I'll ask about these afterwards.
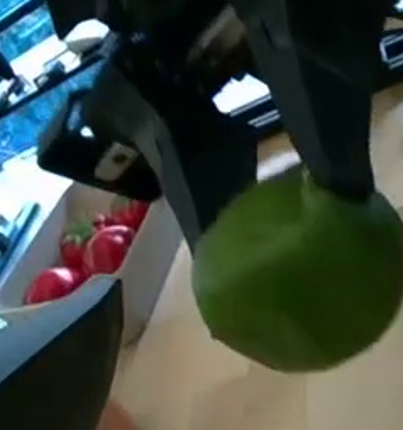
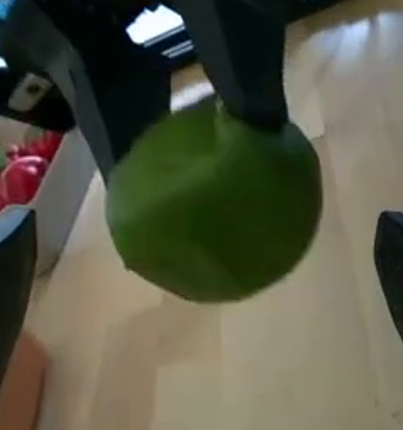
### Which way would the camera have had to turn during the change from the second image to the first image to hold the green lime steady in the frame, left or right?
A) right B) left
A)

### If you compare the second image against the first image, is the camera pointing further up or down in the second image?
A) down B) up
A)

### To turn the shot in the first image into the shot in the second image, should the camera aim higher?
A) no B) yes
A)

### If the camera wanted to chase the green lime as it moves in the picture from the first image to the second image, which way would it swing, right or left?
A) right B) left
B)

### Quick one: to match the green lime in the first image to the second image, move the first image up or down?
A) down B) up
B)

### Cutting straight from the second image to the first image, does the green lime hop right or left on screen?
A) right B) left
A)

